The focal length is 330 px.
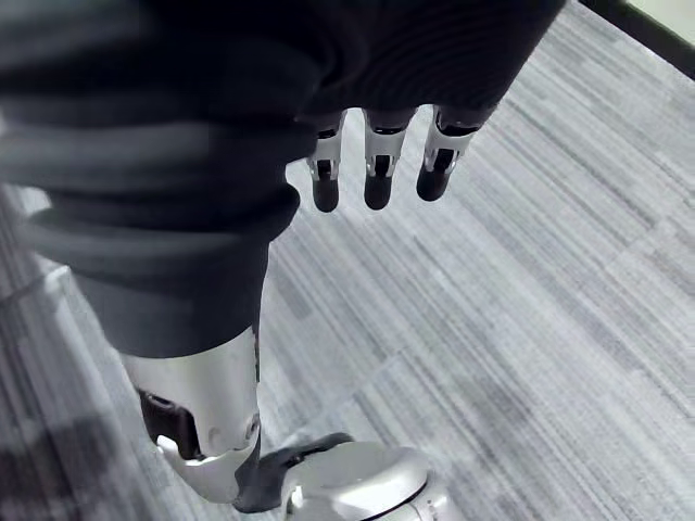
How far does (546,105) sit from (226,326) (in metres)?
0.92

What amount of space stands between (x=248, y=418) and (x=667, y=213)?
2.868 feet

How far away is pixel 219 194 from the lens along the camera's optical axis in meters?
0.07

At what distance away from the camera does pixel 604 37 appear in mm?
700

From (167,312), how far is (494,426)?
0.56 m

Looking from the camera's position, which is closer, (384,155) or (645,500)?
(384,155)

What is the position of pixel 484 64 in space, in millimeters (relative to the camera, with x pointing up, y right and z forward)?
(42, 29, 65)

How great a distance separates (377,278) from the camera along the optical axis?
0.61 metres

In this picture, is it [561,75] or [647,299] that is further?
[561,75]

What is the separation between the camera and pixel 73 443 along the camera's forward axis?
1.720ft

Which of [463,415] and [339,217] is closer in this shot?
[463,415]

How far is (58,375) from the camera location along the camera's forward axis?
568mm

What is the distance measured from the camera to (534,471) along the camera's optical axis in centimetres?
49.0

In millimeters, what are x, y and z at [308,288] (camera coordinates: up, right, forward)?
(-28, -56, 603)

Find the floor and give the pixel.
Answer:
(543, 326)

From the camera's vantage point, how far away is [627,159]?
0.70m

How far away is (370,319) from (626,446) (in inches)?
17.19

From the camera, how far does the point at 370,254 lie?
625 mm
